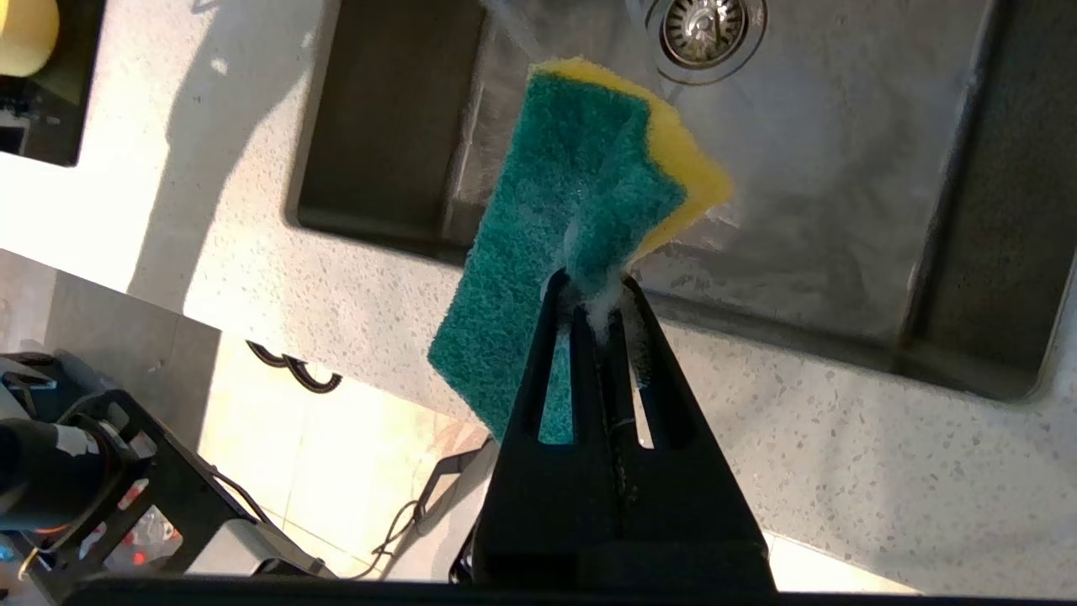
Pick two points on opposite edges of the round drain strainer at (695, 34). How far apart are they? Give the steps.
Physical size ≈ 7.4 cm
Edges: (662, 34), (744, 34)
Size in the image = 744 - 662 = 82 px
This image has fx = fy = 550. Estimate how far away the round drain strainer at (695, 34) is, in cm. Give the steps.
Distance = focal length · physical size / size in the image = 550 · 7.4 / 82 = 49.6 cm
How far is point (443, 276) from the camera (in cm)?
37.2
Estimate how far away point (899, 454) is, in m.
0.273
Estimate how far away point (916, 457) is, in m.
0.270
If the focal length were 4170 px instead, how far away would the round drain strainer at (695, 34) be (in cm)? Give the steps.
Distance = focal length · physical size / size in the image = 4170 · 7.4 / 82 = 376.3 cm
